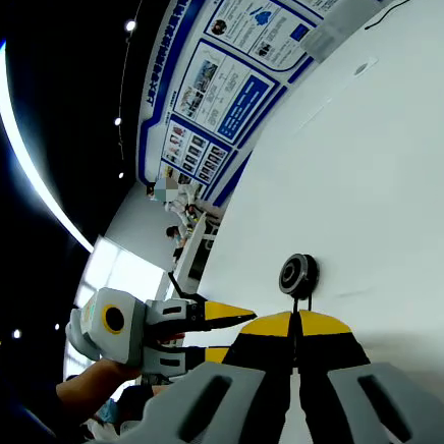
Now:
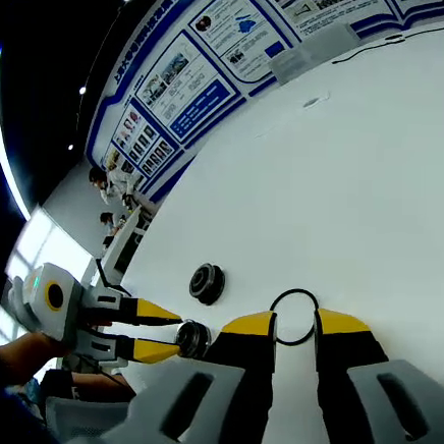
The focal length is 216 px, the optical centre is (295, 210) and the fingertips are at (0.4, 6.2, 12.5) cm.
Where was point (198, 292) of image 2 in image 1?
[291, 288]
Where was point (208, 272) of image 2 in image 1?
[300, 263]
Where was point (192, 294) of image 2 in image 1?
[284, 291]
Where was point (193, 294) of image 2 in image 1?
[285, 291]
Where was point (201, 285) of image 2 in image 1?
[293, 279]
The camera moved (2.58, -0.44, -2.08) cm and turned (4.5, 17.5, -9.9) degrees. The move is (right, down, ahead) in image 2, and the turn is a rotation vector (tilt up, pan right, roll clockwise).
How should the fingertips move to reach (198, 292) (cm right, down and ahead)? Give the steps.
Match in image 1: (291, 288)
Lens distortion: too large to triangulate
Depth by eye ~ 19.1 cm
Right of the camera ~ -9.8 cm
Down from the camera ~ 8.3 cm
From the fingertips = (right, down, depth) - fingertips = (-9.8, 8.3, 19.1) - (0.4, 6.2, 12.5) = (-10.2, 2.1, 6.6) cm
Between the fingers? no
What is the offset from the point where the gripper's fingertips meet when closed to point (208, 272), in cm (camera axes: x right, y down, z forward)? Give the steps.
Match in image 1: (300, 263)
Lens distortion: too large to triangulate
Depth by eye ~ 20.5 cm
Right of the camera ~ -9.1 cm
Down from the camera ~ 6.4 cm
From the fingertips = (right, down, depth) - fingertips = (-9.1, 6.4, 20.5) - (0.4, 6.2, 12.5) = (-9.5, 0.2, 8.0) cm
Between the fingers? no
